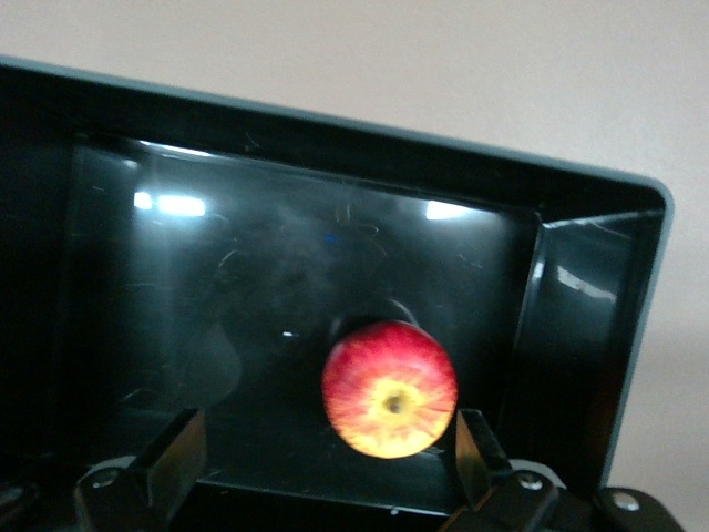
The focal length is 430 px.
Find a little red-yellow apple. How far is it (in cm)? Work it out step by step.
Pixel: (389, 389)
Edges: (359, 330), (419, 451)
Size in the image = sqrt((419 - 359)^2 + (451 - 330)^2) = 135 px
True size: about 7.1 cm
Depth = focal length * true size / size in the image = 430 * 7.1 / 135 = 22.6 cm
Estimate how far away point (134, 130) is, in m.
0.25
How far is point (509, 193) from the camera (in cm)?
24.5
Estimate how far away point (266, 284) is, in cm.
27.8
